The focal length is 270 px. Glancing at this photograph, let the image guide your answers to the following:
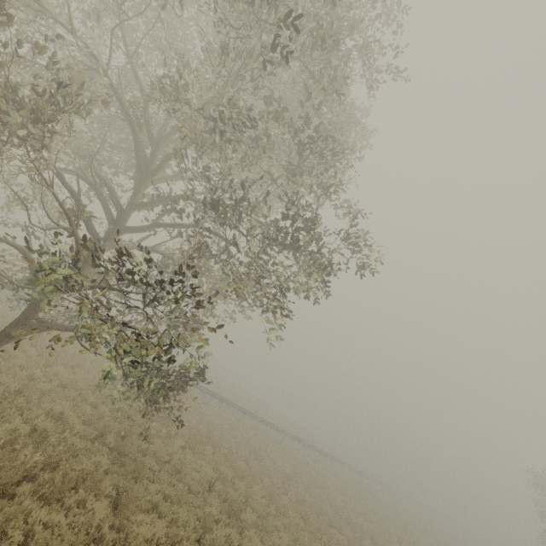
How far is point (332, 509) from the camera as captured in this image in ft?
54.1

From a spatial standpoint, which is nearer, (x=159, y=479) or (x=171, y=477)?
(x=159, y=479)

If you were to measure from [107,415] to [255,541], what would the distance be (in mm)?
7138

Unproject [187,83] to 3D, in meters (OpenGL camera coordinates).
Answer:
(-2.01, 4.45, -6.40)

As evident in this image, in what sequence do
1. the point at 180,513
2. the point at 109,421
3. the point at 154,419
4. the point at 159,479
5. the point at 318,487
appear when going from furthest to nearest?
the point at 318,487, the point at 154,419, the point at 109,421, the point at 159,479, the point at 180,513

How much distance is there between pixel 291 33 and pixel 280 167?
545 centimetres

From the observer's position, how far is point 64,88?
4734mm

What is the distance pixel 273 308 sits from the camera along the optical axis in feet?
24.4

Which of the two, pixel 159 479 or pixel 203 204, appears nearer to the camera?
pixel 203 204

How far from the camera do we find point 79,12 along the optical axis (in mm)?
10078

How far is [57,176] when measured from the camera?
7.92m

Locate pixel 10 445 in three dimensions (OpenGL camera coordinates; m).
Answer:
(-6.91, -4.55, -7.19)

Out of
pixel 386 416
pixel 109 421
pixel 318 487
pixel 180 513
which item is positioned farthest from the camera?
pixel 386 416

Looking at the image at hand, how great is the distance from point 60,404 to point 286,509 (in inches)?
439

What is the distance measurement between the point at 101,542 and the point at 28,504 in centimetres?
185

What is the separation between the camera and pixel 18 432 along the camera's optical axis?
7.22 metres

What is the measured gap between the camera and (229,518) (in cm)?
1005

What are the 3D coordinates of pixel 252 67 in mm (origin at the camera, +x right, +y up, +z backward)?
(-585, 5745, -7645)

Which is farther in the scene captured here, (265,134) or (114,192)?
(114,192)
